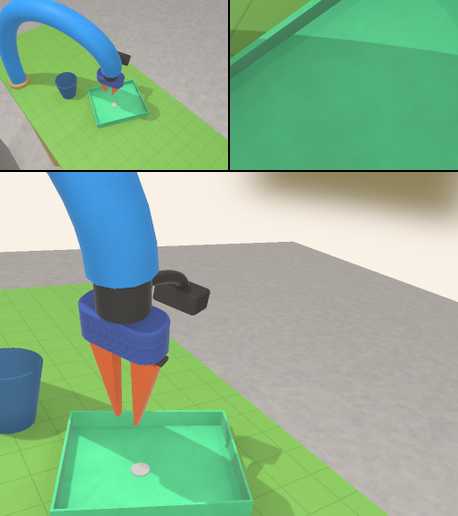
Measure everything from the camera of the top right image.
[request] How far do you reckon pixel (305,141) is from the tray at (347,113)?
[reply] My estimate is 2.8cm.
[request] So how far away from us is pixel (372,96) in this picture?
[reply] 19.8cm or so.
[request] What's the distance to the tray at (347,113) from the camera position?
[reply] Somewhere near 19.8cm.
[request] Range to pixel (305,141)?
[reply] Roughly 19.7cm.
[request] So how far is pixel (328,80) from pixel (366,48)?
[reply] That's roughly 2.7cm.
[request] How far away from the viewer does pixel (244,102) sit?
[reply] I'd say 19.9cm.
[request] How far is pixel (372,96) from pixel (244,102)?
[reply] approx 7.1cm
